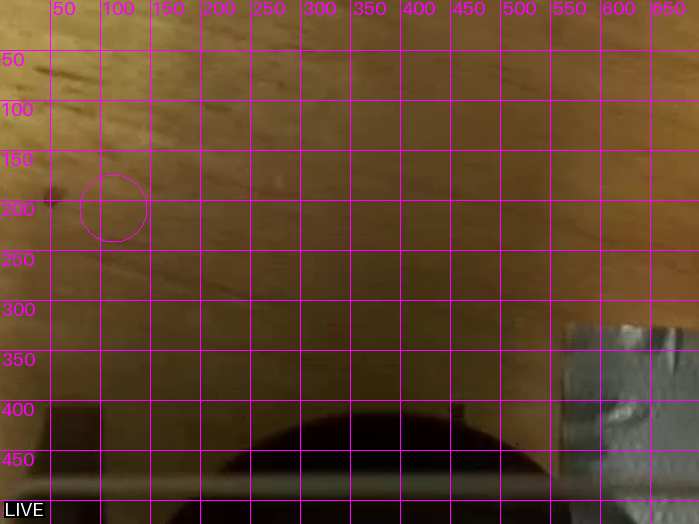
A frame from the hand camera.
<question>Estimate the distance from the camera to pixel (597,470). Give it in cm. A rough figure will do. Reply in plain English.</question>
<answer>The z-distance from the camera to pixel (597,470) is 26 cm.</answer>
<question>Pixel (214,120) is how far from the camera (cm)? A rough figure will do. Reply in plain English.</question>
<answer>The distance between the camera and pixel (214,120) comes out to 25 cm.</answer>
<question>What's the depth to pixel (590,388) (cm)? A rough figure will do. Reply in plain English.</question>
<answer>From the lens, pixel (590,388) is about 26 cm away.</answer>
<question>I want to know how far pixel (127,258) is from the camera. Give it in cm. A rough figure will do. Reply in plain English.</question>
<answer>The distance between the lens and pixel (127,258) is 24 cm.</answer>
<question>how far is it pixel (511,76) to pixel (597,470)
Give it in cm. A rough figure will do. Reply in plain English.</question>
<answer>The segment joining pixel (511,76) and pixel (597,470) has a length of 8 cm.</answer>
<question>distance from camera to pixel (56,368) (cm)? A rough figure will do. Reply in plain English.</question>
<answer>Relative to the camera, pixel (56,368) sits at a depth of 24 cm.</answer>
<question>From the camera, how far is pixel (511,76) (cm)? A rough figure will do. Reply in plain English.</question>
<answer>The distance between the camera and pixel (511,76) comes out to 26 cm.</answer>
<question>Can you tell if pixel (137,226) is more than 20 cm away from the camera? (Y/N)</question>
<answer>Y</answer>
